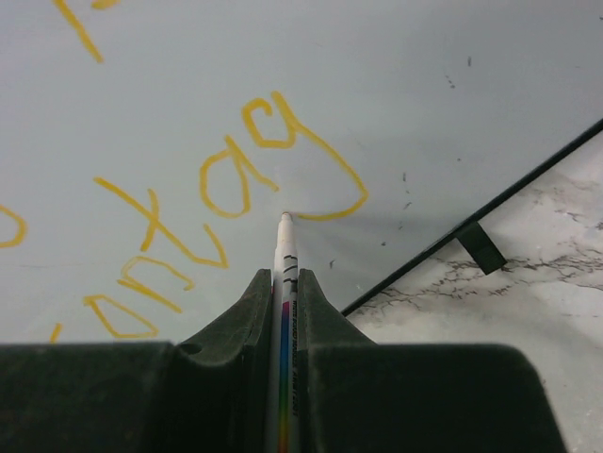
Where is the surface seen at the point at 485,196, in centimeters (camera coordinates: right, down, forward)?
(9.4, -1.7, 19.1)

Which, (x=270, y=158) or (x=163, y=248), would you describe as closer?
(x=270, y=158)

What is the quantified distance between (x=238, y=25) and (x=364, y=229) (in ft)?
0.370

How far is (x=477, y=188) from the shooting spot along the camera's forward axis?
188mm

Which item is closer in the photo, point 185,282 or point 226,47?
point 226,47

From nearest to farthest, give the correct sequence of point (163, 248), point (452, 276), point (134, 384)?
point (134, 384) < point (163, 248) < point (452, 276)

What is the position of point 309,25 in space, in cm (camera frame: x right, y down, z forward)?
(0.2, -7.8, 14.1)

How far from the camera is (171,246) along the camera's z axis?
19.6cm

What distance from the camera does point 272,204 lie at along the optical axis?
0.186m

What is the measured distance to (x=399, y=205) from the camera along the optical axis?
0.191 metres

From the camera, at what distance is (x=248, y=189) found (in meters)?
0.180

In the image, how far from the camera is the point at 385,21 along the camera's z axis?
0.142m

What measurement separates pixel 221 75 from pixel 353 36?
55 mm

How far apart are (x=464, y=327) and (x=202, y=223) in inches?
6.43

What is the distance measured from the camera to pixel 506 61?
0.153m

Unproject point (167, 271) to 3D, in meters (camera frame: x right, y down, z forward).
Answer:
(-0.076, 0.024, 0.206)

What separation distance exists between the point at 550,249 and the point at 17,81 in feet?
0.869

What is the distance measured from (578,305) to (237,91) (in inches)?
7.92

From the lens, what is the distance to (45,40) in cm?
13.9

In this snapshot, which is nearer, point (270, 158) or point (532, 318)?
point (270, 158)

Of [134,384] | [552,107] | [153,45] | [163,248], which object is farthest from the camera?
[163,248]

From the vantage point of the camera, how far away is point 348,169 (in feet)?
0.582
